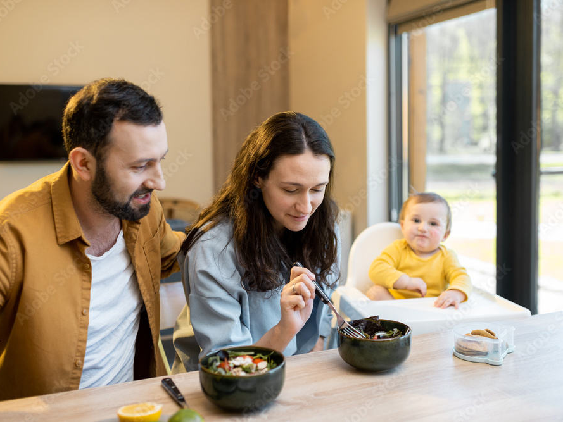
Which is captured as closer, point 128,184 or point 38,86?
point 128,184

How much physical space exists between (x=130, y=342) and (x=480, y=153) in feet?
6.98

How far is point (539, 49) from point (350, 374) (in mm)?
2000

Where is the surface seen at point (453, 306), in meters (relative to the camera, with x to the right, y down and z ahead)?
(0.59, 0.33, 1.80)

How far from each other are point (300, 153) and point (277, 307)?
17.3 inches

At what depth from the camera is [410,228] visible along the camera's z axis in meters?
2.18

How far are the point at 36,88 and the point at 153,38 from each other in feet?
3.45

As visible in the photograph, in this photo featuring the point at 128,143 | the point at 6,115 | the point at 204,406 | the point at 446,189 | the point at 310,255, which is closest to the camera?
the point at 204,406

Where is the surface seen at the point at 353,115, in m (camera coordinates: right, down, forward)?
(0.50, -0.67, 3.69)

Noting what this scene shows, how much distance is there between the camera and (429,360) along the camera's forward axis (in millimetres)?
1214

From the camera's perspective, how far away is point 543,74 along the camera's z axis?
2.43m

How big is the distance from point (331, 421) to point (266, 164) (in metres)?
0.70

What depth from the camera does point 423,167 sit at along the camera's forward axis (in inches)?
134

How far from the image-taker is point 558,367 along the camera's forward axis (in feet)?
3.83

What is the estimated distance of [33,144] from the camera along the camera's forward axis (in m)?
4.45

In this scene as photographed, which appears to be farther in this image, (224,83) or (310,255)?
(224,83)

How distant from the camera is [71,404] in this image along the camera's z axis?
1027mm

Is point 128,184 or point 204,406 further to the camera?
point 128,184

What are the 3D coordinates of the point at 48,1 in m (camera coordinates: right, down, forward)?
(-1.89, -1.70, 4.34)

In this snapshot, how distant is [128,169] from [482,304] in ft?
4.28

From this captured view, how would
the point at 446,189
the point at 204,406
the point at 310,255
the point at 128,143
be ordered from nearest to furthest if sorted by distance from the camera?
the point at 204,406, the point at 128,143, the point at 310,255, the point at 446,189

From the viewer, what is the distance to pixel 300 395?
1.05 meters

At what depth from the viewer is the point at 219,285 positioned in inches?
53.9
